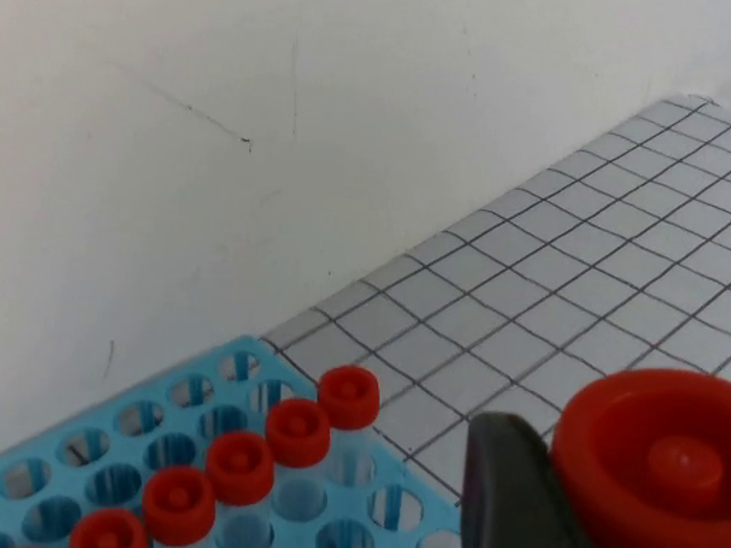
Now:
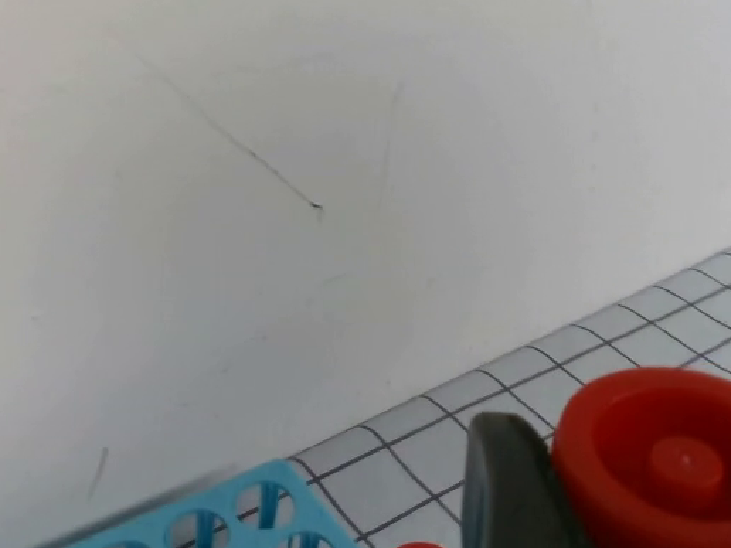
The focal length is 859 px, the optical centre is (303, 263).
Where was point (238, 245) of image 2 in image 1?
[192, 175]
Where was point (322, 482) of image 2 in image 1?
[284, 352]
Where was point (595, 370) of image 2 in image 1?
[497, 242]
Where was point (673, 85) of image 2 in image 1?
[530, 3]
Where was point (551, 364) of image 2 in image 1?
[461, 243]
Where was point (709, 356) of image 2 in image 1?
[591, 220]
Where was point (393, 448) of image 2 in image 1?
[337, 321]
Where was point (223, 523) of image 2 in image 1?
[208, 382]
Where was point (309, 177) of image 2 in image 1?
[239, 117]
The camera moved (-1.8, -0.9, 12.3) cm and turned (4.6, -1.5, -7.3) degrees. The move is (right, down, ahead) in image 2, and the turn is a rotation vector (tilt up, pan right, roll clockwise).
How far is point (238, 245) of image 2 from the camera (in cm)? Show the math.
Match in image 1: (192, 175)
Lens distortion: small
Without the rotation = (192, 175) rotated by (-4.6, 1.5, 7.3) degrees = (223, 232)
Parallax in x = 223 - 238 = -15 px
Pixels from centre = 223 - 303 = -80 px
Depth = (focal length · move right - pixels from centre · move ahead) / parallax = (859 · (-1.8) - (-80) · 12.3) / (-15) = (-1546.2 - (-984)) / (-15) = -562.2 / (-15) = 37.5 cm
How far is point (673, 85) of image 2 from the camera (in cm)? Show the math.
Match in image 1: (530, 3)
Lens distortion: small
Without the rotation = (530, 3) rotated by (-4.6, 1.5, 7.3) degrees = (576, 107)
Parallax in x = 576 - 673 = -97 px
Pixels from centre = 576 - 303 = 273 px
Depth = (focal length · move right - pixels from centre · move ahead) / parallax = (859 · (-1.8) - 273 · 12.3) / (-97) = (-1546.2 - 3357.9) / (-97) = -4904.1 / (-97) = 50.6 cm
